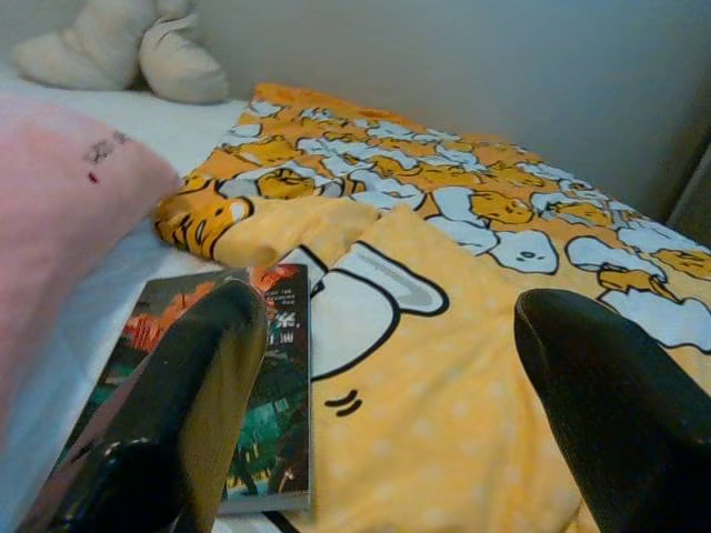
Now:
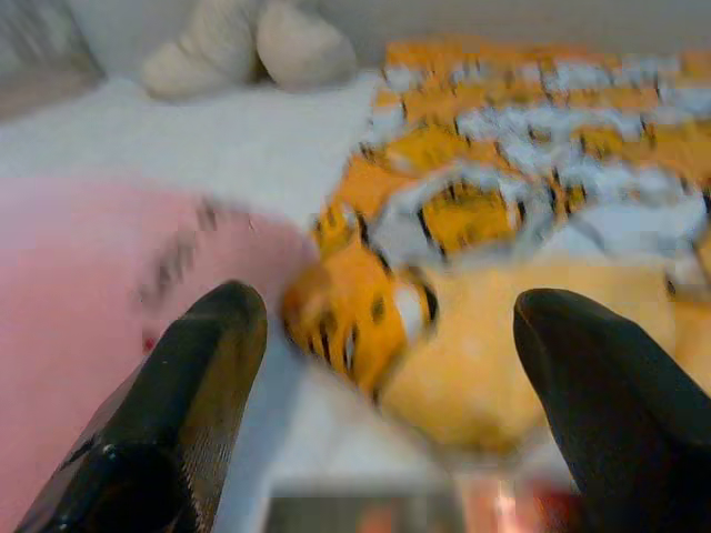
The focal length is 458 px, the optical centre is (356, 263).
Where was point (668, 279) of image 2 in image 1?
[381, 213]
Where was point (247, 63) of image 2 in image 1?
[127, 70]
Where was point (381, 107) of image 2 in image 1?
[243, 124]
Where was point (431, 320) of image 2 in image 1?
[249, 214]
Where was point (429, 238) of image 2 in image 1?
[260, 193]
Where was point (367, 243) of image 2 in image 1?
[217, 189]
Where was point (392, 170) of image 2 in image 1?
[244, 159]
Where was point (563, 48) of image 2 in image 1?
[387, 112]
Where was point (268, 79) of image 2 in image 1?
[145, 87]
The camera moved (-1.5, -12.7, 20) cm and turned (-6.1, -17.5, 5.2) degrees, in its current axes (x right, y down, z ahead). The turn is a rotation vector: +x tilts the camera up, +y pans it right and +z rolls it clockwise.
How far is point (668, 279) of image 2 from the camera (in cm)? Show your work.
In image 1: (381, 213)
Lens distortion: small
With the camera's turn undone = (381, 213) rotated by (6.1, 17.5, -5.2) degrees = (523, 149)
Shift in x = 523 - 668 = -145 px
Pixels from centre = 523 - 356 = 167 px
Depth = (focal length · move right - pixels from centre · move ahead) / shift = (458 · (-1.5) - 167 · 20) / (-145) = (-687 - 3340) / (-145) = -4027 / (-145) = 27.8 cm
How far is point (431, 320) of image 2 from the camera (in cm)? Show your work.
In image 1: (249, 214)
Lens distortion: small
With the camera's turn undone = (249, 214) rotated by (6.1, 17.5, -5.2) degrees = (384, 169)
Shift in y = 169 - 320 = -151 px
Pixels from centre = 169 - 263 = -94 px
Depth = (focal length · move down - pixels from centre · move ahead) / shift = (458 · (-12.7) - (-94) · 20) / (-151) = (-5816.6 - (-1880)) / (-151) = -3936.6 / (-151) = 26.1 cm
